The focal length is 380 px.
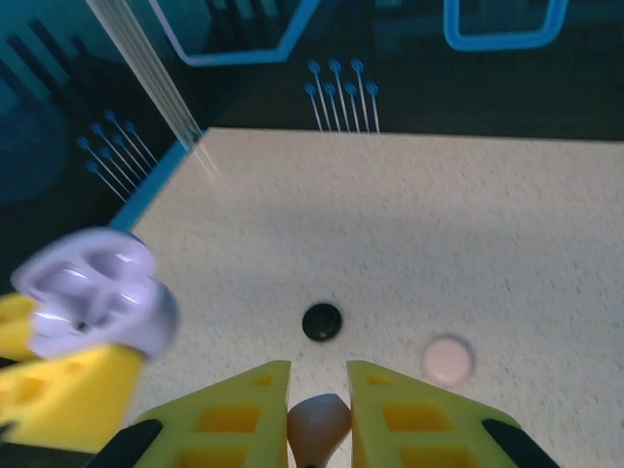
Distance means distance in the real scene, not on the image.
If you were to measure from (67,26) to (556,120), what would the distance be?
2.492ft

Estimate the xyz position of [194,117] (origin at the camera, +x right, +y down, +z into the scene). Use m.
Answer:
(-0.259, -0.262, 0.828)

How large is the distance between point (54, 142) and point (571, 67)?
76.2cm

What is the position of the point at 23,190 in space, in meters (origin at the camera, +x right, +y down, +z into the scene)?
(-0.449, -0.073, 0.586)

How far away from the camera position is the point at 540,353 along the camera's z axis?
0.389 m

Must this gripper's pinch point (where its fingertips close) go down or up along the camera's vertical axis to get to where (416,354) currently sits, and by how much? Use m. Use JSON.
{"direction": "down", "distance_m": 0.094}

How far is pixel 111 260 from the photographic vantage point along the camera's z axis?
0.140m

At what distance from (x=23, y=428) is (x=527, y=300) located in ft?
1.481

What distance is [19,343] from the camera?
5.57 inches

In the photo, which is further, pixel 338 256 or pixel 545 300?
pixel 338 256

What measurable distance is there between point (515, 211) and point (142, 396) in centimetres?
53.4

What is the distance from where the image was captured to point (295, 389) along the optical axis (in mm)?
431

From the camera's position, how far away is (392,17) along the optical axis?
508 millimetres

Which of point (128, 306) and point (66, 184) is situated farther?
point (66, 184)

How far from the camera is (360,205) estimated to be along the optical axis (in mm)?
576

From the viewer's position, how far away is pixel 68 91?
622mm

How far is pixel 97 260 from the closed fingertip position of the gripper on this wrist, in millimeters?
95

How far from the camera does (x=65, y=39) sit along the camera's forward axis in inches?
23.85

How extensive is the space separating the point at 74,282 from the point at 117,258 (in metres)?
0.017

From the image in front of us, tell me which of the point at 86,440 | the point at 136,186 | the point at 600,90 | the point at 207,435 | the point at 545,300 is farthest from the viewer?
the point at 136,186

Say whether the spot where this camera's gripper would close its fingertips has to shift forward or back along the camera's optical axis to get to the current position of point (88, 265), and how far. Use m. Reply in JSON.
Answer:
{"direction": "forward", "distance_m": 0.043}

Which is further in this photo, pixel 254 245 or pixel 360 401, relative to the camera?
pixel 254 245

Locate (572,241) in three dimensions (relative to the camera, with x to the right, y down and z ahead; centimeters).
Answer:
(31.1, 0.4, 45.3)

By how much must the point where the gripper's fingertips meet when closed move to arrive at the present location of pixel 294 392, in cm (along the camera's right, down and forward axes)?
(-2.2, 14.0, 33.7)

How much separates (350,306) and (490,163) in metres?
0.303

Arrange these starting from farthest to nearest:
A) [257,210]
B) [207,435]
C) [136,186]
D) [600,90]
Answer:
[136,186] → [257,210] → [600,90] → [207,435]

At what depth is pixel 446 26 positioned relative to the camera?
0.493 m
